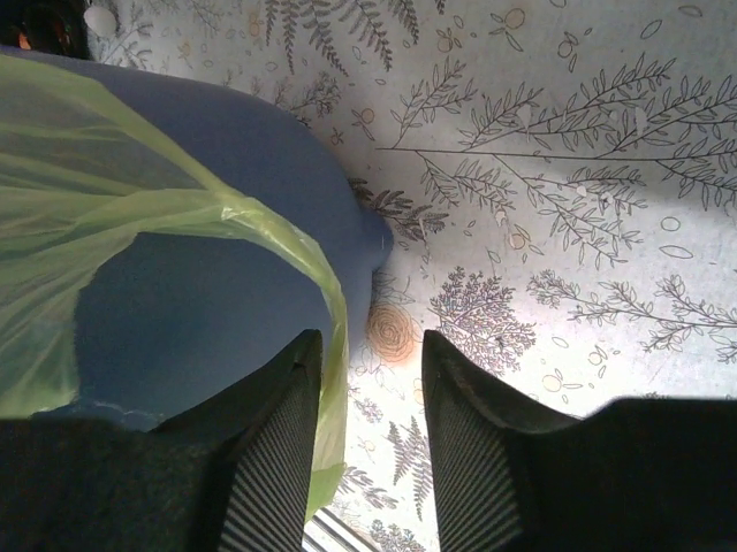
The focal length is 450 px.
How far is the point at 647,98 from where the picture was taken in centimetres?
16.8

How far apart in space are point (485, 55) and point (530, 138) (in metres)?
0.043

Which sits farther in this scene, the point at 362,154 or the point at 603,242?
the point at 362,154

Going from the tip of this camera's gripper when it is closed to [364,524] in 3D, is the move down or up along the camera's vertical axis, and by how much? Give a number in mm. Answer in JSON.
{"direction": "down", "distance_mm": 165}

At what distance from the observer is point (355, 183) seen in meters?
0.261

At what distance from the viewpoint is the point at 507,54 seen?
7.64 inches

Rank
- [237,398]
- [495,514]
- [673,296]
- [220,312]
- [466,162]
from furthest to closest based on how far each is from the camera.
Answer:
[466,162] → [673,296] → [220,312] → [237,398] → [495,514]

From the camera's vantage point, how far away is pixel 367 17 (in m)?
0.229

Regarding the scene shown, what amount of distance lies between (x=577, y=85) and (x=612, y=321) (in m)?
0.101

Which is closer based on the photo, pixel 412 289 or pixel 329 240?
pixel 329 240

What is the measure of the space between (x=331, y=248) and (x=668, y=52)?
14.5cm

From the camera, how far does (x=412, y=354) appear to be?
267 mm

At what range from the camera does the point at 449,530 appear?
0.301 feet

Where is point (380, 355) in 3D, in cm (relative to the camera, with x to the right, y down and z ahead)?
(0.7, 4.6, 28.3)

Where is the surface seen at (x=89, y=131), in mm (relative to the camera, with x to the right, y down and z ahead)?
(-65, -35, 102)

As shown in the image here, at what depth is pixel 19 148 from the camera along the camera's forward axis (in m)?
0.093

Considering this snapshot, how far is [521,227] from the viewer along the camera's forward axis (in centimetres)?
20.9

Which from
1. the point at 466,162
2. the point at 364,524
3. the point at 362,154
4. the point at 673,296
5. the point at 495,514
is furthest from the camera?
the point at 364,524

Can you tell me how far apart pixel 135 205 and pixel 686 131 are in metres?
0.186

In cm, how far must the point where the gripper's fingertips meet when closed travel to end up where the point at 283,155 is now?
8.0

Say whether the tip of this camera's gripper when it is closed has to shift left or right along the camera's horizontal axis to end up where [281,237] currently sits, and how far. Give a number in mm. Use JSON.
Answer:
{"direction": "left", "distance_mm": 24}

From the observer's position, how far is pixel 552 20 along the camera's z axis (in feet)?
0.593

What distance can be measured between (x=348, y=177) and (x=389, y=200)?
0.103ft

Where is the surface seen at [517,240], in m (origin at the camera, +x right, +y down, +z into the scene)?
(0.070, -0.020, 0.212)

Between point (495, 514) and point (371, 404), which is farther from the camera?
point (371, 404)

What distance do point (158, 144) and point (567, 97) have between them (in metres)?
0.160

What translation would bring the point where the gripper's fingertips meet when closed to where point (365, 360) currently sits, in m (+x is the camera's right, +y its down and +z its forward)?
(-0.003, 0.033, 0.143)
